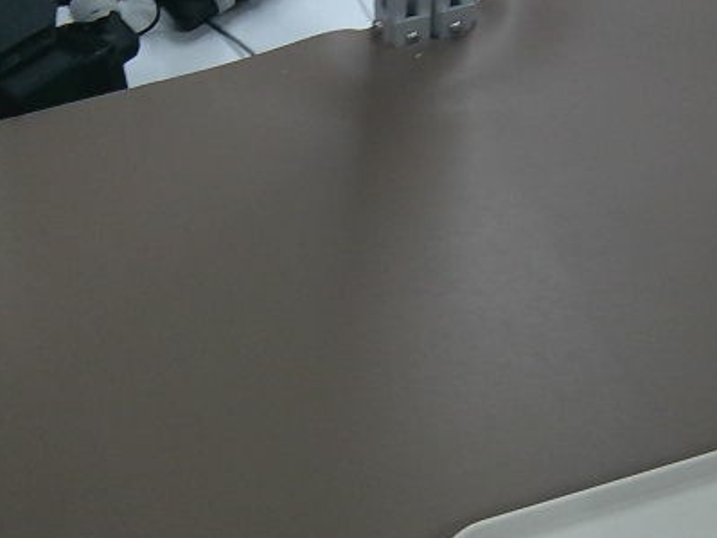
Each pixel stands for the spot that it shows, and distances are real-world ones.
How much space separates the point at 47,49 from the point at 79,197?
0.419 ft

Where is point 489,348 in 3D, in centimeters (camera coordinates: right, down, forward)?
(7.3, 4.4, 45.9)

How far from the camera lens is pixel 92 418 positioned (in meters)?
0.443

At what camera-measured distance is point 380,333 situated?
46.7 cm

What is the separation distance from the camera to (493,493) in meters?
0.411

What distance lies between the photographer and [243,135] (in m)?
0.555

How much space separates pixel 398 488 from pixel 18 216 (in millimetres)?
287

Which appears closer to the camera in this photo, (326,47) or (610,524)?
(610,524)

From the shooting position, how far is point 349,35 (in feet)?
1.974

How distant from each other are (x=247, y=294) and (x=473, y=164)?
168mm

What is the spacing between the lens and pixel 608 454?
1.379ft

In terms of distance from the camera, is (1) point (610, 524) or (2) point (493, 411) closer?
(1) point (610, 524)

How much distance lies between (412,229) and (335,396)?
12.0 cm

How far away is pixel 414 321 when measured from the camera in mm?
471

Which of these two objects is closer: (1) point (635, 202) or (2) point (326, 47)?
(1) point (635, 202)

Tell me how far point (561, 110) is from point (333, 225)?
17.8 centimetres

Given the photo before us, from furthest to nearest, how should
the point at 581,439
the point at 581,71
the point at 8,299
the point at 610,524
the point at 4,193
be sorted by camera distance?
the point at 581,71 > the point at 4,193 > the point at 8,299 > the point at 581,439 > the point at 610,524

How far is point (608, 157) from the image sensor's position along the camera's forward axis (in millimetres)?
536

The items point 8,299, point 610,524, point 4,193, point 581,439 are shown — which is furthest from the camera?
point 4,193

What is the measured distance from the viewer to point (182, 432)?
43.6cm

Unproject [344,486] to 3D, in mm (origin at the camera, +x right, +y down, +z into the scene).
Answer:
(-7, 110, 416)

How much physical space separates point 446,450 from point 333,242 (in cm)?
14.8

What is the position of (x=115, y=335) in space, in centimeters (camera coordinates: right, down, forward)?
(-13.5, 3.7, 47.1)
